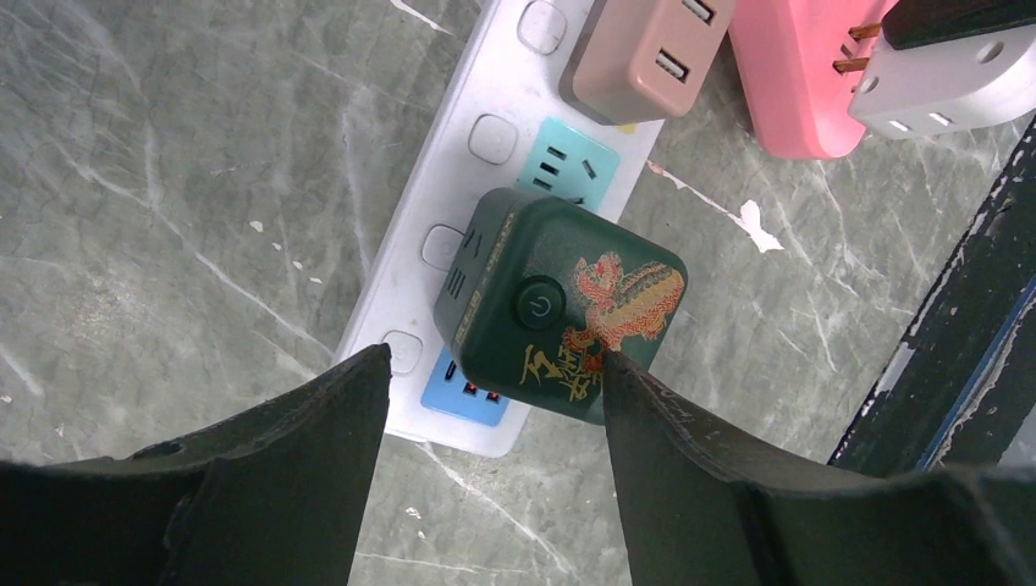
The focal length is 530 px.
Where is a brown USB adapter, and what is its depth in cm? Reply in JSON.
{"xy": [649, 39], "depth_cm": 14.7}
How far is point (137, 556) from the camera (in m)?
0.055
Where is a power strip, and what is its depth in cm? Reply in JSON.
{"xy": [505, 119], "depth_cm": 18.7}
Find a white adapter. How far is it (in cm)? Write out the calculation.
Location: (951, 86)
Endpoints: (940, 43), (948, 133)
Size in the image = √((948 - 940)² + (133 - 43)²) = 90 px
Actual size ≈ 2.5 cm
Distance = focal length × actual size / size in the image = 530 × 2.5 / 90 = 14.7 cm
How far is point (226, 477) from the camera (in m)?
0.065
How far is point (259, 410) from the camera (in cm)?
9.6
